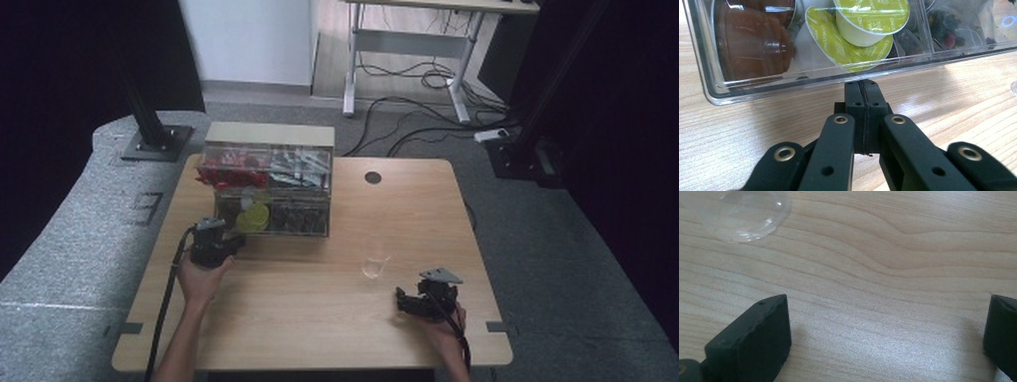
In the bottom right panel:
Looking through the camera, point (767, 325) is about 7 centimeters away.
Point (719, 326) is at a depth of 11 centimeters.
The range from the camera to point (844, 376) is 10 centimeters.
The depth of point (888, 194) is 15 centimeters.
Along the camera's viewing axis, point (915, 217) is 13 centimeters out.
